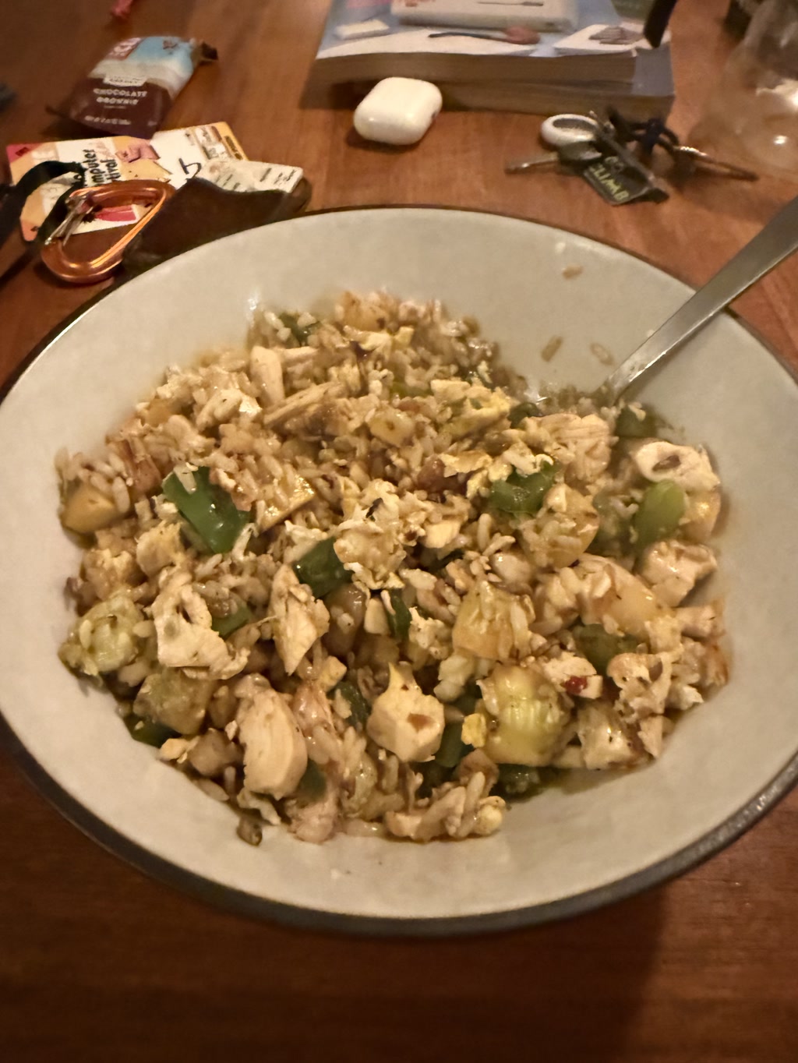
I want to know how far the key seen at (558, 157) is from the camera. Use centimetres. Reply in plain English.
It's about 57.9 centimetres away.

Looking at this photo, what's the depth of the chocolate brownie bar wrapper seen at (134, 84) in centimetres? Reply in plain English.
The chocolate brownie bar wrapper seen at (134, 84) sits about 61.9 centimetres away.

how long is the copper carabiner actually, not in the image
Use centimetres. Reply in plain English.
I'd say 8.1 centimetres.

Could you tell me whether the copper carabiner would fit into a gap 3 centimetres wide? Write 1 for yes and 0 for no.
0

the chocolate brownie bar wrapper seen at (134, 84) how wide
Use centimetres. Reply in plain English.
5.9 centimetres, roughly.

